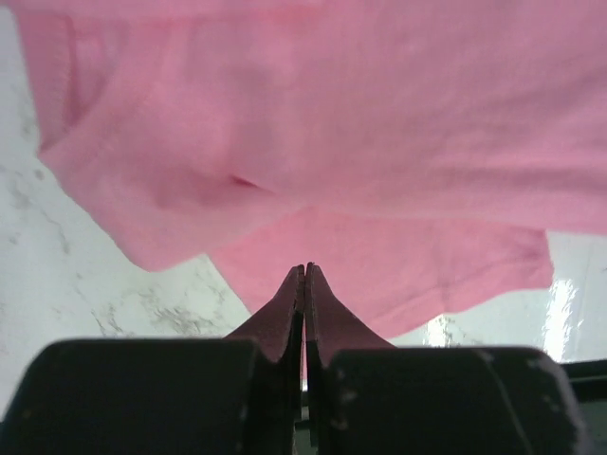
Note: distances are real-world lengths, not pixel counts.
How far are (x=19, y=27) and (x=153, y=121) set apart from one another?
7.0 centimetres

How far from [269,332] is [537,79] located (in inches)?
7.15

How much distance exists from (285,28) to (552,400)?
0.590ft

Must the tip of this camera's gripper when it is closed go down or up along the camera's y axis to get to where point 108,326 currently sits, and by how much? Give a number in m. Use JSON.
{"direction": "down", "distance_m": 0.048}

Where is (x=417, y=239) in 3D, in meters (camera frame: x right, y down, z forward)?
(0.064, 0.006, 0.218)

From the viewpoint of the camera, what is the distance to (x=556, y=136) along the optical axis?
19.1 cm

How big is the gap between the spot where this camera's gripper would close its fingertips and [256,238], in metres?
0.078

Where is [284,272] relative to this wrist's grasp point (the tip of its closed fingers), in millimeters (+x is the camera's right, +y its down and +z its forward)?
(-14, 8, 80)

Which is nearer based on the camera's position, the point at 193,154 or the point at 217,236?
the point at 193,154

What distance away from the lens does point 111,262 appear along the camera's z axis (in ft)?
0.749

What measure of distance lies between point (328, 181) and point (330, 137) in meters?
0.024

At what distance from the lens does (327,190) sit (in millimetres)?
206

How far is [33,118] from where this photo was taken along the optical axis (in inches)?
7.55

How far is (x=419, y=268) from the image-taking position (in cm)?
22.7

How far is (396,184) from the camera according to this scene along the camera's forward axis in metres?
0.204

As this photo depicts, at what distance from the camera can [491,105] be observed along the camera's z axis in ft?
0.608

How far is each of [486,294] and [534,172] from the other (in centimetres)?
8.0

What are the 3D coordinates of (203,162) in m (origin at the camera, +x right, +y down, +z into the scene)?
(-0.057, -0.036, 0.200)

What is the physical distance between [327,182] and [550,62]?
0.400ft

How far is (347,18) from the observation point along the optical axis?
169 millimetres

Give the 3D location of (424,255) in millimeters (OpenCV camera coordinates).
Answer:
(69, 16, 223)

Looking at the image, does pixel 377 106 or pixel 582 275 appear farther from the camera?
pixel 582 275

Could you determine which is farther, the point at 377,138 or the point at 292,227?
the point at 292,227

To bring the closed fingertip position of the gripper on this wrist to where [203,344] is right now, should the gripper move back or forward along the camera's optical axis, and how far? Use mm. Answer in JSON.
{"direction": "back", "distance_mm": 115}

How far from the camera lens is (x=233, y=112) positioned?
0.189 m
